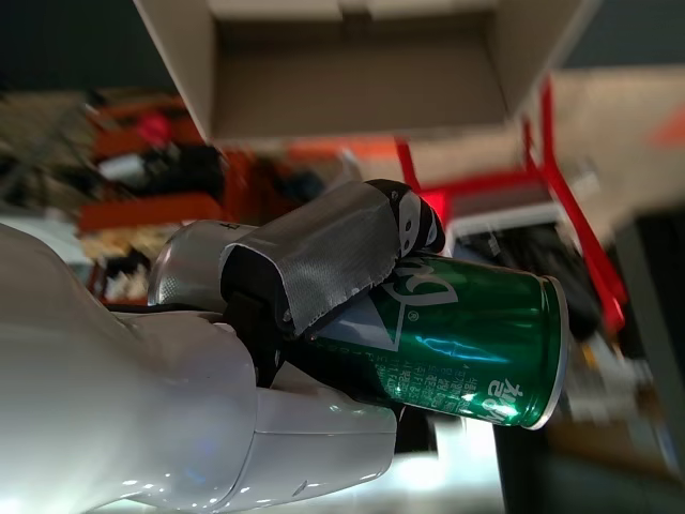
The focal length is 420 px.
When the surface at 653,114 and the surface at 530,21 are compared by distance to the camera, the closer is the surface at 530,21.
Looking through the camera, the surface at 501,101 is about 1.0 feet away.
When the surface at 522,481 and the surface at 630,287 are compared by camera distance, the farther is the surface at 522,481.
Relative to the camera, the surface at 654,442 sits at a depth of 7.9 feet.
The vector from the surface at 658,448 to the surface at 530,21 has a length of 9.8 feet.
In this image, the depth of the surface at 658,448 is roughly 7.8 feet.
The actual distance between the surface at 522,481 and the surface at 501,101 is close to 12.2 feet.
